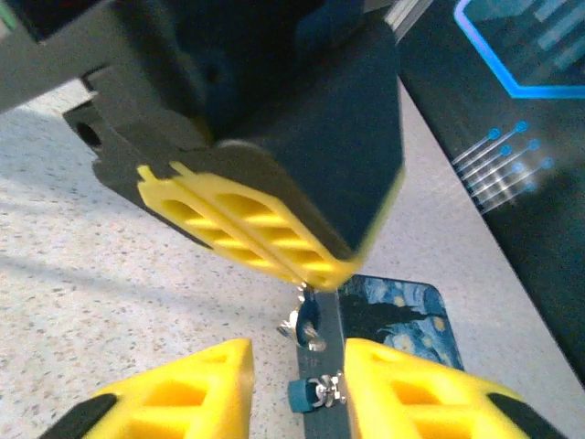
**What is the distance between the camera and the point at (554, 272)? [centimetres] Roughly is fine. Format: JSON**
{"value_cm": 57}

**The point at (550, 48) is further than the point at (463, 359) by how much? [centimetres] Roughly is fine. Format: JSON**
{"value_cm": 13}

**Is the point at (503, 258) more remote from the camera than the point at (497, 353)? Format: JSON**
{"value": true}

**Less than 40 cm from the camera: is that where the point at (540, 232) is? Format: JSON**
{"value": false}

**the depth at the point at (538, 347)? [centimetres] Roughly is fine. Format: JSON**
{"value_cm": 52}

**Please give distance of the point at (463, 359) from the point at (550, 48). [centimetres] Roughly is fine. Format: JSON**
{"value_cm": 50}

